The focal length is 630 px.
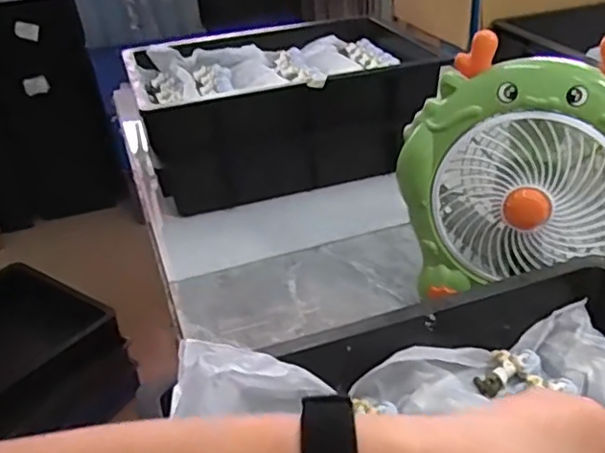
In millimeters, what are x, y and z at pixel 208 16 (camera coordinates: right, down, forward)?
(-332, -743, 2255)

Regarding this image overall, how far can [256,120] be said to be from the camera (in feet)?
2.756

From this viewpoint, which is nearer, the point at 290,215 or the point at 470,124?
the point at 470,124

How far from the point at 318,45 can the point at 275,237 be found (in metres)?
0.383

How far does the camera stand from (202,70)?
3.454 feet

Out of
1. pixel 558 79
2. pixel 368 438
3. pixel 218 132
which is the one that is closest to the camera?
pixel 368 438

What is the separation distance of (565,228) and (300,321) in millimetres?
289

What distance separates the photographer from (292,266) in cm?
77.0

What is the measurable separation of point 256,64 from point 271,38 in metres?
0.083

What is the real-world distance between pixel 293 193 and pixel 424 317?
16.81 inches

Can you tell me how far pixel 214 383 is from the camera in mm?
450

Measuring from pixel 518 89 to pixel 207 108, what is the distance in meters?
0.408

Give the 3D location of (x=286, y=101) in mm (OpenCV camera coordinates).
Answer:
(-21, -166, 833)

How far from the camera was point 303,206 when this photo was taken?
90.4cm

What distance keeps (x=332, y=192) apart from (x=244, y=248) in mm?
154

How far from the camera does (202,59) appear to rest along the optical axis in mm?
1061

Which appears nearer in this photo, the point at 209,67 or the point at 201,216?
the point at 201,216

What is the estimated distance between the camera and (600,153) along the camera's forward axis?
555 mm

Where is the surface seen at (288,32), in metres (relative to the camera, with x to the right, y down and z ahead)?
(-0.025, -0.336, 1.092)

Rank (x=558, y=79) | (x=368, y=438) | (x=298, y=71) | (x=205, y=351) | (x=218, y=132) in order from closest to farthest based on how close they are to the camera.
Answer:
(x=368, y=438) < (x=205, y=351) < (x=558, y=79) < (x=218, y=132) < (x=298, y=71)

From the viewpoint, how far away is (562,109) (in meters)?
0.544

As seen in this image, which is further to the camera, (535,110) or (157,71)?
(157,71)

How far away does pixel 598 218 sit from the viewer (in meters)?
0.575
